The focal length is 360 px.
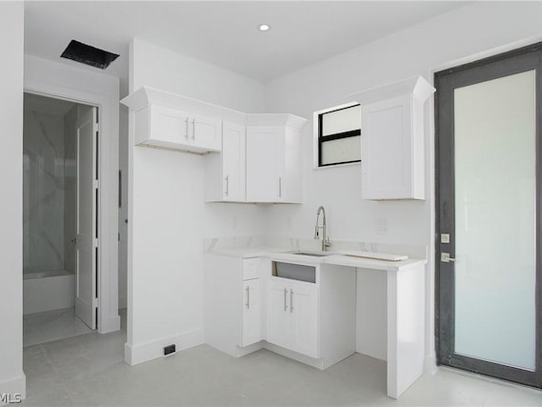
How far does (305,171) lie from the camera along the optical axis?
3.78m

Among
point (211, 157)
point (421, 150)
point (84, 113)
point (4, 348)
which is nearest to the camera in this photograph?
point (4, 348)

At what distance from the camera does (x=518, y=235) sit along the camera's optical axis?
2581 millimetres

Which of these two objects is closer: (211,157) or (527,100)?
(527,100)

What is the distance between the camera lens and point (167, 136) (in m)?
2.96

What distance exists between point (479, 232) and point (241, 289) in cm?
194

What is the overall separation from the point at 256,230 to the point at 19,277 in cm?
233

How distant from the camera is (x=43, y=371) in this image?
2762 mm

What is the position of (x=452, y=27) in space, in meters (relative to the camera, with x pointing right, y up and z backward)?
(1.38, 1.34, -2.78)

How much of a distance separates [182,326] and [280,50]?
9.10ft

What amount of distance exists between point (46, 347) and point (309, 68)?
3.76 metres

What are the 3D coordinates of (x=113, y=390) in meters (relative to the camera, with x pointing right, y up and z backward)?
(-1.11, -1.32, -2.49)

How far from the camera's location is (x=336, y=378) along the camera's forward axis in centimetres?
274

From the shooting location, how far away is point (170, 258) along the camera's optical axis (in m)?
3.29

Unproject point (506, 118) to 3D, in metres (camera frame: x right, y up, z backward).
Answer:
(1.70, 0.61, -2.66)

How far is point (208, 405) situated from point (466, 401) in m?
1.69

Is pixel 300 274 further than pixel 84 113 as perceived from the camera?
No

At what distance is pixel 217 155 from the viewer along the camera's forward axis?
11.2 ft

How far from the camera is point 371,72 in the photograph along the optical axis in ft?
10.7

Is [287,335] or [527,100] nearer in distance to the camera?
[527,100]

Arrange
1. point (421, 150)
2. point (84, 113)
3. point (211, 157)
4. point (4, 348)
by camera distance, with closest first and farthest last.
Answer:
point (4, 348)
point (421, 150)
point (211, 157)
point (84, 113)

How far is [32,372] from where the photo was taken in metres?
2.74

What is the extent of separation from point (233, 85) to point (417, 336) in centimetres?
301
